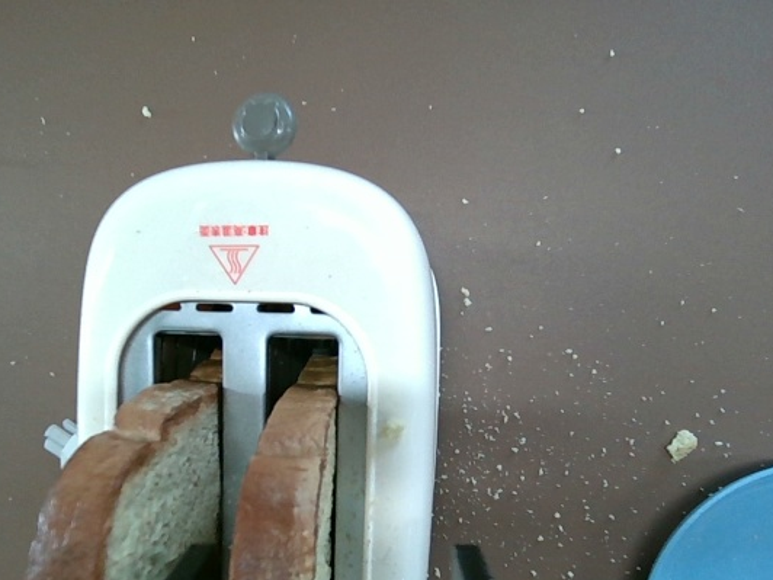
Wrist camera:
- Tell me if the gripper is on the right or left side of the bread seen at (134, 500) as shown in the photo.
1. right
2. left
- 1
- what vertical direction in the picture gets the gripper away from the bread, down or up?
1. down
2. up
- 1
